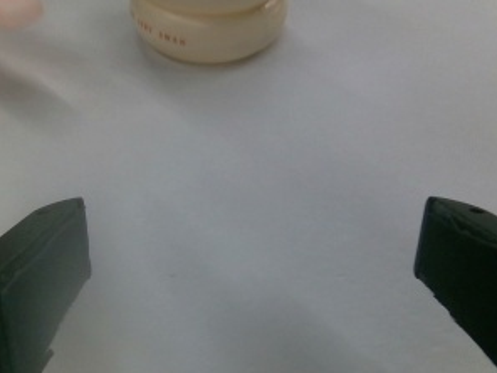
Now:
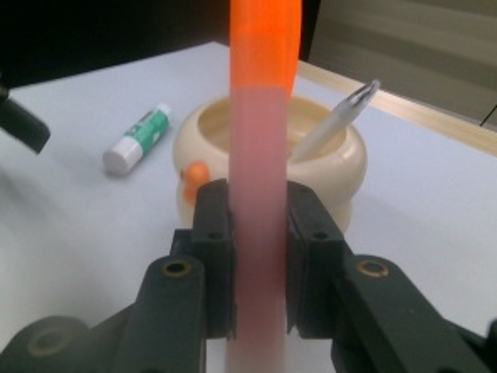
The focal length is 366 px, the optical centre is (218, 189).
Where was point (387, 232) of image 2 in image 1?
[338, 12]
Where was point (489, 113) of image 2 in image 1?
out of view
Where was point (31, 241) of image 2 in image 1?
out of view
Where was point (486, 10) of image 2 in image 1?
out of view
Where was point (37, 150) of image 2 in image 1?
out of view
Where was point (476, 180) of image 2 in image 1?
out of view
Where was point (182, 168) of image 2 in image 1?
out of view
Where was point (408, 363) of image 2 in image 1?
on the gripper
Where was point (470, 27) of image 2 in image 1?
out of view
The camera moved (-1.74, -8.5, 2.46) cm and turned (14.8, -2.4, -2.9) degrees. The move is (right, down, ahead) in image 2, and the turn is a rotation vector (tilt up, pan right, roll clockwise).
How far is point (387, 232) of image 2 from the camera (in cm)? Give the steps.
Match in image 1: (338, 12)
Lens distortion: small
Corrected for the turn = (338, 12) rotated by (-14.8, 2.4, 2.9) degrees = (351, 122)
Parallax in y = 122 - 232 = -110 px
Pixels from centre = 122 - 189 = -67 px
Depth = (focal length × move down - pixels from centre × move ahead) / parallax = (366 × (-8.5) - (-67) × 2.46) / (-110) = (-3111 - (-164.82)) / (-110) = -2946.18 / (-110) = 26.8 cm
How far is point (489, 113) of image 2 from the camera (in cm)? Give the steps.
Match in image 1: out of view, so can't triangulate
Depth by eye ≈ 125.2 cm
